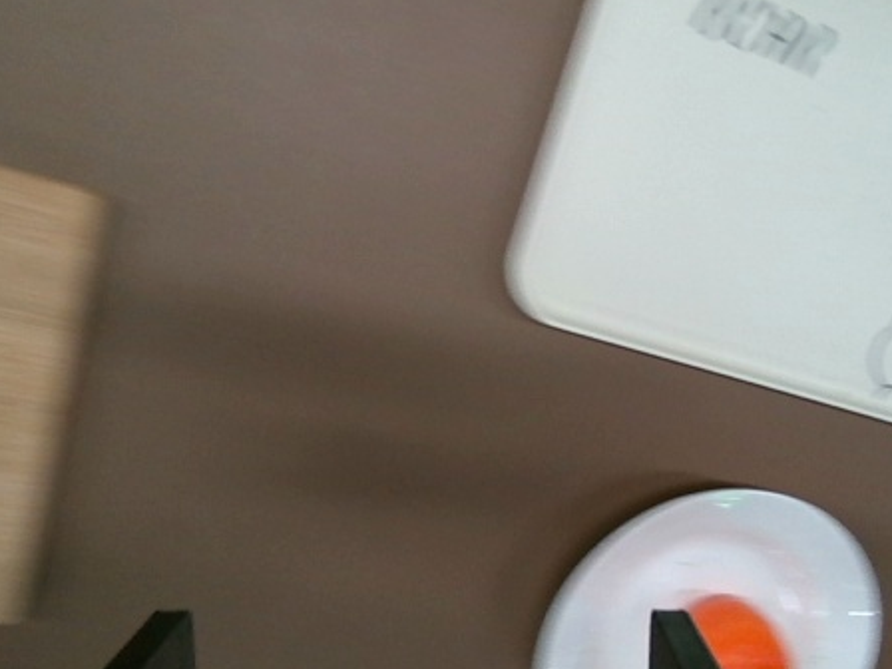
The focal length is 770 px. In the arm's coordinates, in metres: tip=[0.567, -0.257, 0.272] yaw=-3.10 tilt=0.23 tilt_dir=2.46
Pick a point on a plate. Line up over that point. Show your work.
Plate: pixel (759, 546)
Going straight down, the gripper lands at: (368, 332)
Error right in the image ≈ 0.241 m
Error up in the image ≈ -0.153 m
Image right, in the arm's axes = (cos(yaw), sin(yaw)) = (cos(-3.10), sin(-3.10)) = (-0.999, -0.042)
Image up, in the arm's axes = (-sin(yaw), cos(yaw)) = (0.042, -0.999)
Move = error right × image right + error up × image up = 0.241 × (-0.999, -0.042) + (-0.153) × (0.042, -0.999) = (-0.247, 0.143) m
New position = tip + move = (0.567, -0.257) + (-0.247, 0.143) = (0.320, -0.114) m
Distance to move = √((-0.247)² + 0.143²) = 0.285 m
Already lined up (within 0.02 m)? 0.285 ≥ 0.02, so no
